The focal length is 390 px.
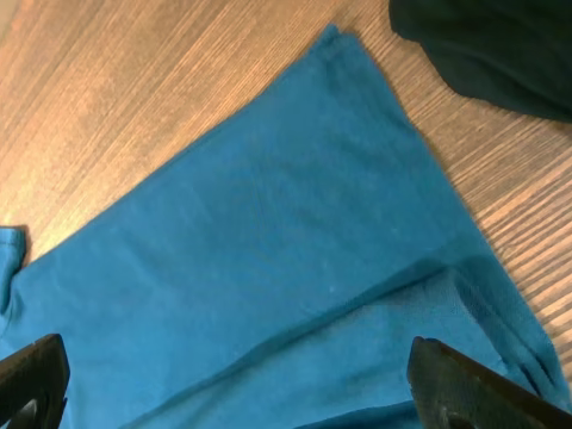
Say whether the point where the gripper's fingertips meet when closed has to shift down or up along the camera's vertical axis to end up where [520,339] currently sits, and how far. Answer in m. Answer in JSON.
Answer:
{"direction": "down", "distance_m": 0.039}

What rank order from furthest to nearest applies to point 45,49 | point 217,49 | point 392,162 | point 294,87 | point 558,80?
point 45,49, point 217,49, point 294,87, point 392,162, point 558,80

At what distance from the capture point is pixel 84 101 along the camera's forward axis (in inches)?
15.22

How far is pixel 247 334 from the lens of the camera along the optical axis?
0.315 m

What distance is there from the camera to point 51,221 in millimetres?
409

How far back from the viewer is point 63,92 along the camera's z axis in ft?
1.309

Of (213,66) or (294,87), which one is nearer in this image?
(294,87)

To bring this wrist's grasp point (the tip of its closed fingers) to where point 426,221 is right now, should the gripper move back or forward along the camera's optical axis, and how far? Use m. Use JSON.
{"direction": "forward", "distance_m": 0.168}

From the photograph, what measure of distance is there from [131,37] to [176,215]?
181 millimetres

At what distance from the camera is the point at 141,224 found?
1.173 feet

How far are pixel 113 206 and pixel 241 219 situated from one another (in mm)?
147

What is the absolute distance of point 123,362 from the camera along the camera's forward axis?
369 mm

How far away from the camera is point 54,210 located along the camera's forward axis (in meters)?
0.407

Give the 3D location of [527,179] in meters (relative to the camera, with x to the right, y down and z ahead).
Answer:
(0.141, -0.021, 0.242)

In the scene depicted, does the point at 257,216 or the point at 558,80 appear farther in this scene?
the point at 257,216

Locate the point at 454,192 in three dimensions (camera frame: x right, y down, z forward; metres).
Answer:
(0.106, -0.014, 0.256)

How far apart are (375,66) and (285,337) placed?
0.688 ft

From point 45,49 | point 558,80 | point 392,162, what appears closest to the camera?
point 558,80

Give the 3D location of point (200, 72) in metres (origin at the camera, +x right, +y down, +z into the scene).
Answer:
(-0.074, -0.124, 0.330)

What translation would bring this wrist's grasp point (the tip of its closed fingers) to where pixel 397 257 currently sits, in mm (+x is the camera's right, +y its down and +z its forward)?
(84, -5, 175)

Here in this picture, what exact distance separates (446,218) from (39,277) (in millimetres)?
423

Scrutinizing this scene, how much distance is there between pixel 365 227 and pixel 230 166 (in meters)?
0.120

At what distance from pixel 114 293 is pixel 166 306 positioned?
2.60 inches

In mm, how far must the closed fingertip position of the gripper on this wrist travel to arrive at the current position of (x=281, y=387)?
232

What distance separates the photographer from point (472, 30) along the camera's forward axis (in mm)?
237

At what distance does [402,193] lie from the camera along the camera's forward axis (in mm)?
268

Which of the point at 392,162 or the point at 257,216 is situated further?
the point at 257,216
